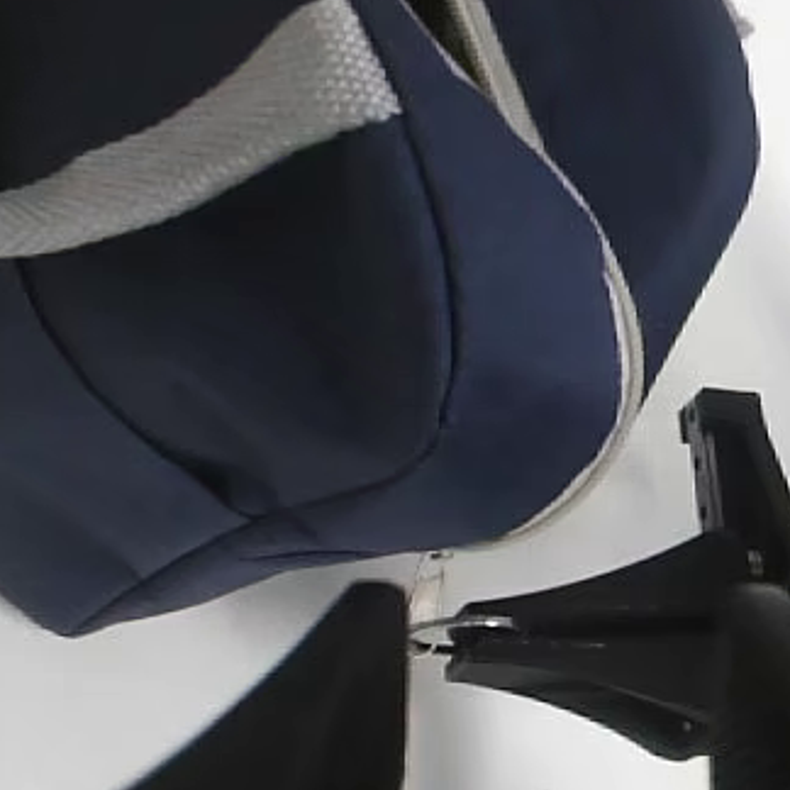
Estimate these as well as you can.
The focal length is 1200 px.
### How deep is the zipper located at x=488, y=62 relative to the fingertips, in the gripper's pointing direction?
It's 17.0 centimeters.

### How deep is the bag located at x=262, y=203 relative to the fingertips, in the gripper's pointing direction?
It's 9.6 centimeters.

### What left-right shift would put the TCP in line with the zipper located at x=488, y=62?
My estimate is 1.7 centimeters left.

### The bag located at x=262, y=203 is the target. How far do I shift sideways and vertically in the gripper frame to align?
It's 5.1 centimeters left and 3.0 centimeters up.

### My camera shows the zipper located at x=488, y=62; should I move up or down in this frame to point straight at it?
Looks like up.

